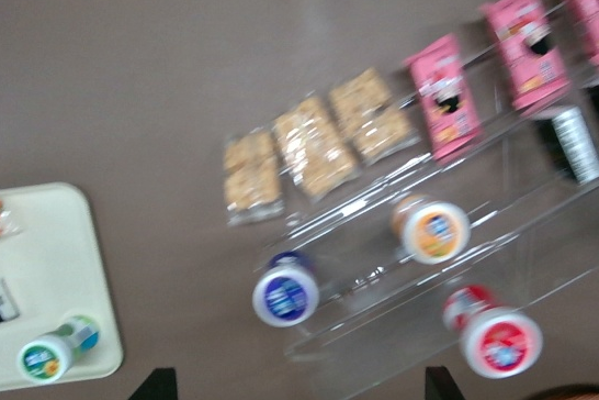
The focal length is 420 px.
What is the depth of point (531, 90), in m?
0.471
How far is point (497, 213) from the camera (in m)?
0.555
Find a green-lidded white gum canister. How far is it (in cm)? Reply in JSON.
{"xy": [49, 356], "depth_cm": 49.3}
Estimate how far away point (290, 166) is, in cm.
51.0
